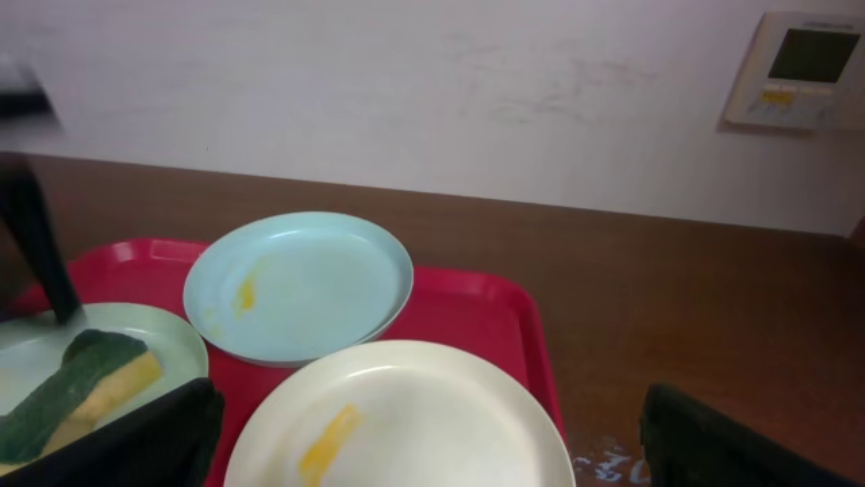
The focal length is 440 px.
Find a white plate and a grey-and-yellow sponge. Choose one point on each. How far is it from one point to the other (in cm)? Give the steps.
White plate: pixel (454, 430), depth: about 28.0 cm
Grey-and-yellow sponge: pixel (110, 365), depth: about 27.0 cm
Gap in the image plane: about 21.9 cm
Depth gap = 28.0 - 27.0 = 1.0 cm
Total distance = sqrt(gap in the image plane^2 + depth gap^2) = sqrt(21.9^2 + 1.0^2) = 21.9 cm
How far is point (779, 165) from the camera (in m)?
0.569
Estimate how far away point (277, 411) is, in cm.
26.7
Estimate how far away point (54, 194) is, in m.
0.533
